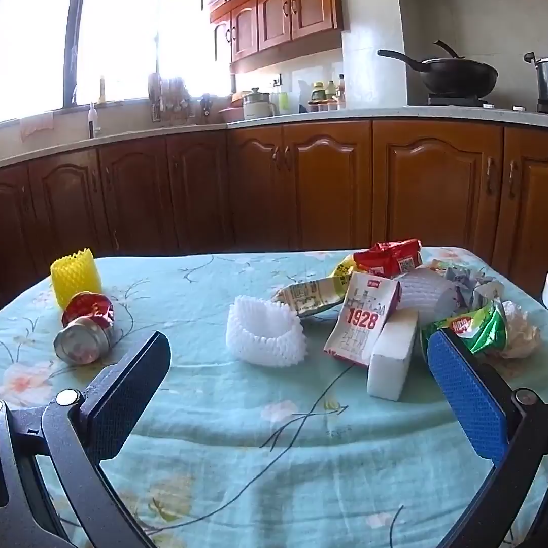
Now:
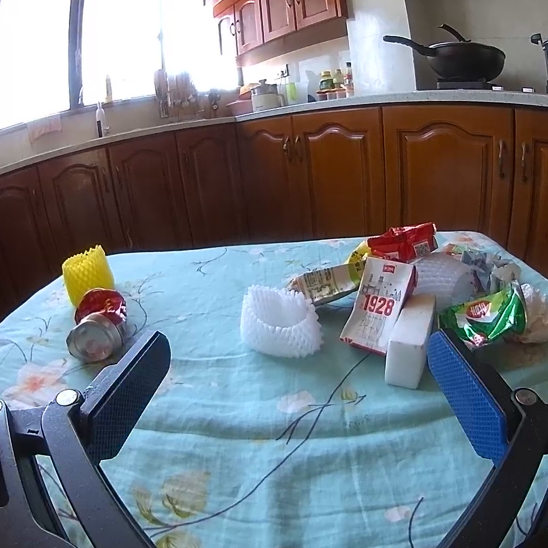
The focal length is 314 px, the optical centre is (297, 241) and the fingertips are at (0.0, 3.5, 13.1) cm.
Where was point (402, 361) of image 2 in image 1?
[385, 374]
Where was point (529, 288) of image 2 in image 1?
[511, 305]
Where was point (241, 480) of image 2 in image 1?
[225, 485]
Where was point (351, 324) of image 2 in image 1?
[335, 336]
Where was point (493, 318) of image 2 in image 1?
[474, 334]
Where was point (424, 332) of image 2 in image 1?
[406, 346]
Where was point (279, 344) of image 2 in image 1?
[264, 354]
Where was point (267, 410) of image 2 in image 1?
[251, 418]
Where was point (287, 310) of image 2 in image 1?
[273, 321]
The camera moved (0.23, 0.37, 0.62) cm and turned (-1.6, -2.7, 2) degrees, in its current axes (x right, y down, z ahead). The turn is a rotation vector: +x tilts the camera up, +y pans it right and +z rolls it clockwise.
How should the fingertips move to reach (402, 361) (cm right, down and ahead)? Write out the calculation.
In image 1: (385, 374)
Lens distortion: too large to triangulate
Depth ≈ 22.0 cm
Right of the camera ≈ 8.2 cm
Down from the camera ≈ 9.3 cm
Offset = (right, down, depth) - fingertips = (8.2, 9.3, 22.0) - (0.0, 3.5, 13.1) = (8.2, 5.8, 8.9) cm
Between the fingers? no
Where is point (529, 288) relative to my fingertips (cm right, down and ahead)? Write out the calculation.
In image 1: (511, 305)
Lens distortion: too large to triangulate
Depth ≈ 24.1 cm
Right of the camera ≈ 22.6 cm
Down from the camera ≈ 4.5 cm
Offset = (right, down, depth) - fingertips = (22.6, 4.5, 24.1) - (0.0, 3.5, 13.1) = (22.6, 1.0, 11.0) cm
Between the fingers? no
